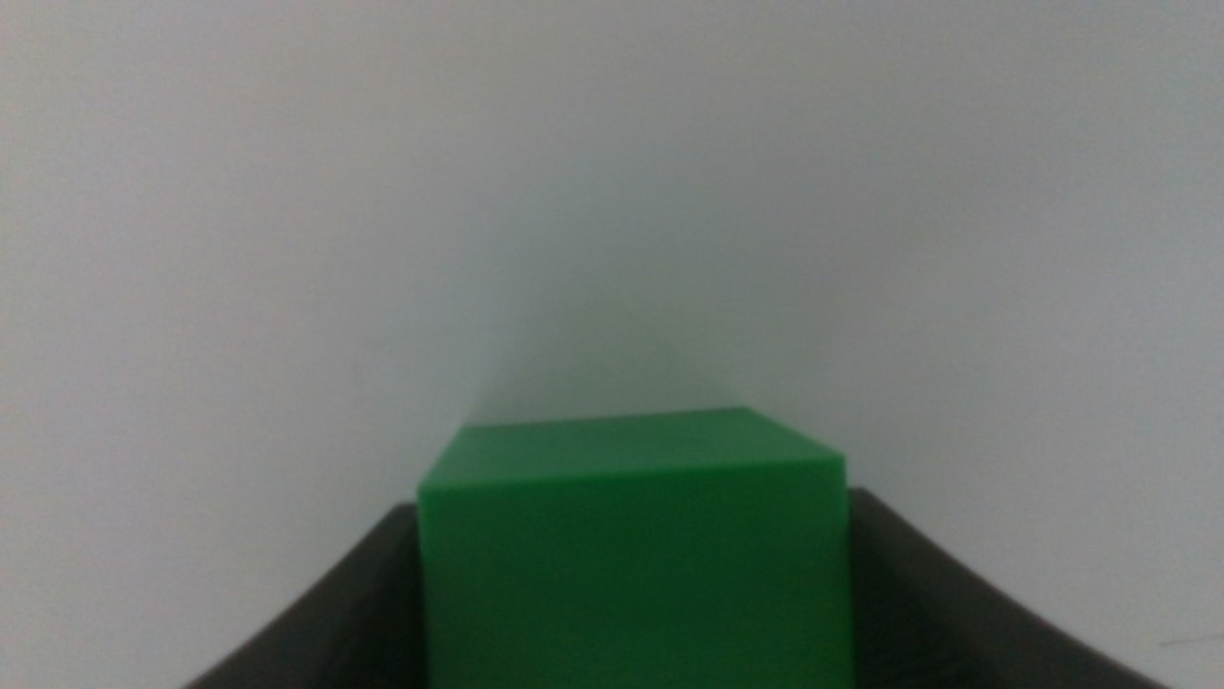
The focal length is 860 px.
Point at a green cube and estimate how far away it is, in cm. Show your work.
Position in the image: (635, 555)
Edge pixels: (421, 549), (846, 549)
Apparent size = 846 − 421 = 425 px
Actual size ≈ 5.1 cm
Depth = focal length × actual size / apparent size = 860 × 5.1 / 425 = 10.3 cm
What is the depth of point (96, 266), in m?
0.152
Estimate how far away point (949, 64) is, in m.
0.162
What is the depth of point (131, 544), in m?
0.153
